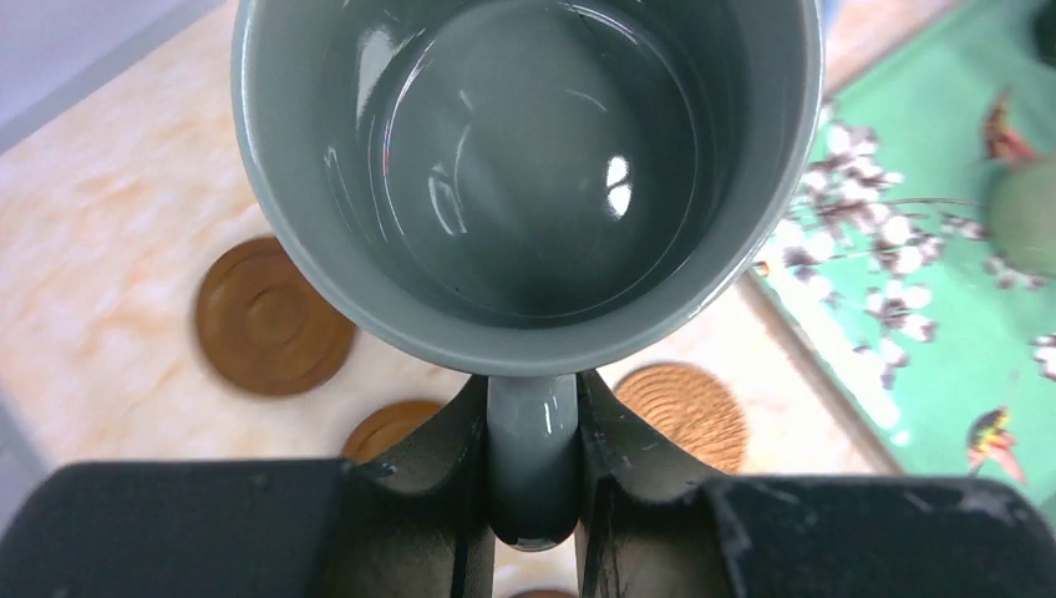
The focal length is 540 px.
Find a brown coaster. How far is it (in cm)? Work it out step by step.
Position in the image: (273, 330)
Edges: (212, 268), (317, 384)
Size in the image = √((317 − 212)² + (384 − 268)²) = 156 px
True size ≈ 10.9 cm
Distance from the camera = focal length × true size ÷ size in the image = 540 × 10.9 ÷ 156 = 37.7 cm
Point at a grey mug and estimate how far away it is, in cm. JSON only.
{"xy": [526, 158], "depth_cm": 14.7}
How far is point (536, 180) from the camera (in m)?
0.147
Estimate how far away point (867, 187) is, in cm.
37.2
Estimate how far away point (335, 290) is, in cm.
8.7
